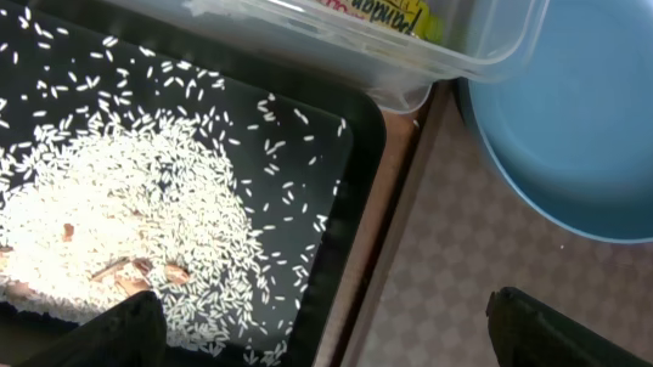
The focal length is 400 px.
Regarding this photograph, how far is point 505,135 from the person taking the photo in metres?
0.263

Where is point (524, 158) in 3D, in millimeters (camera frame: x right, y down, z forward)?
(134, -17, 266)

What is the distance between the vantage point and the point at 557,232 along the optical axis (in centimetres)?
27.4

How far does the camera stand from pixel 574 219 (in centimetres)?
24.0

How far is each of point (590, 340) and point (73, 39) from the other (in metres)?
0.274

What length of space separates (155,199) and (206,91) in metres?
0.072

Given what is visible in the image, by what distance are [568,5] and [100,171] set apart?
32.3 cm

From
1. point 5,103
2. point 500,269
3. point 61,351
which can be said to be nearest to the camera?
point 61,351

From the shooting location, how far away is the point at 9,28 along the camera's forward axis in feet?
0.726

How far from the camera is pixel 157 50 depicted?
0.232m

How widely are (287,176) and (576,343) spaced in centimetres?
19.5

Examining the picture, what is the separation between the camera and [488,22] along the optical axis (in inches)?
7.39

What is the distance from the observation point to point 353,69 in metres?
0.221

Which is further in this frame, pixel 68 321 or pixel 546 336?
pixel 68 321

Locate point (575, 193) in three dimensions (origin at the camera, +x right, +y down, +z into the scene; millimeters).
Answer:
(169, 7, 267)

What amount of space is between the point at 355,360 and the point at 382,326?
1.08 inches

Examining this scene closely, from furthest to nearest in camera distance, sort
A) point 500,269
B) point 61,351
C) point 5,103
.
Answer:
point 500,269, point 5,103, point 61,351

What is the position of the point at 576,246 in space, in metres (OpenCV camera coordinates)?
(0.175, 0.044, 0.276)

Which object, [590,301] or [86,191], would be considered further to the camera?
[590,301]

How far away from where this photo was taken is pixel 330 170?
25.0 centimetres

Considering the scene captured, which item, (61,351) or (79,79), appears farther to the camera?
(79,79)

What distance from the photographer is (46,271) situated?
22.8 centimetres
